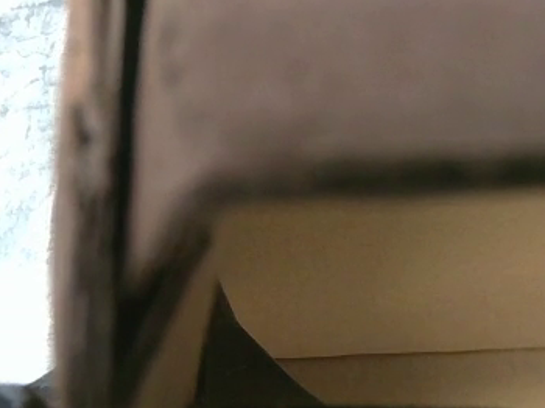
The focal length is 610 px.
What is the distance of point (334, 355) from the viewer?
7.80 inches

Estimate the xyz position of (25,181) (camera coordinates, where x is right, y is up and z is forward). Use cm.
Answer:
(-9.4, 0.9, 22.5)

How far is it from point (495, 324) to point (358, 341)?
4.0cm

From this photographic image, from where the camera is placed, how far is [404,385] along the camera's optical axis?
20.1 centimetres

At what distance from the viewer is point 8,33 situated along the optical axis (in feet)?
0.786

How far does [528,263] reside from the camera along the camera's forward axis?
14.7 cm

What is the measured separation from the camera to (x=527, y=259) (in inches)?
5.69

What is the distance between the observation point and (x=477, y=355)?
0.676 feet

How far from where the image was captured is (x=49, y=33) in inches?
9.48

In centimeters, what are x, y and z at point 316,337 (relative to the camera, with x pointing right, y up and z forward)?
(1.3, -3.9, 17.9)

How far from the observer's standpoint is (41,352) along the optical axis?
211 mm

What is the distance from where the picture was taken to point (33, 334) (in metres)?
0.212

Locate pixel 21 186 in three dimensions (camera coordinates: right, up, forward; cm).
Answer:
(-9.6, 0.7, 22.5)
